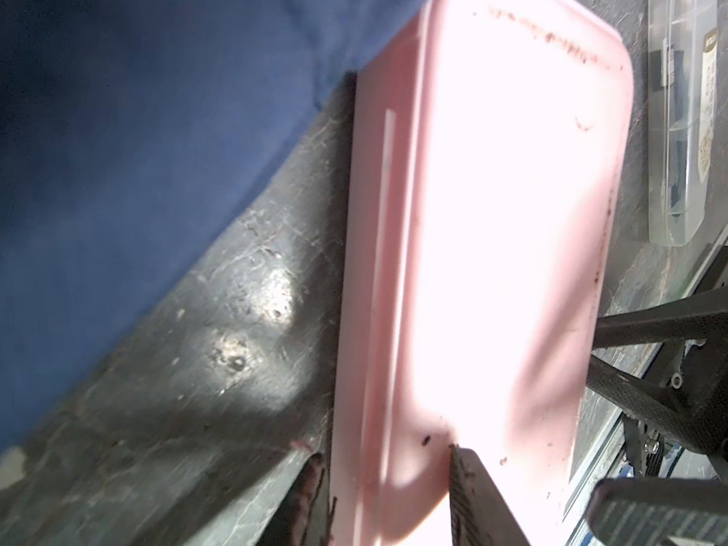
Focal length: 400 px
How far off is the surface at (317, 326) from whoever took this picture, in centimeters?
10.4 centimeters or so.
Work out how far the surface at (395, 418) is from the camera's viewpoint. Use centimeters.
Somewhere near 8.3 centimeters.
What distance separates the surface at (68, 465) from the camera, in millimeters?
The surface at (68, 465) sits about 79 millimeters away.
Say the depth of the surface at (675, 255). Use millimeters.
It's 257 millimeters away.
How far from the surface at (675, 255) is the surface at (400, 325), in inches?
Close to 10.8 inches.
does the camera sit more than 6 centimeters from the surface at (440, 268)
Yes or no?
Yes.
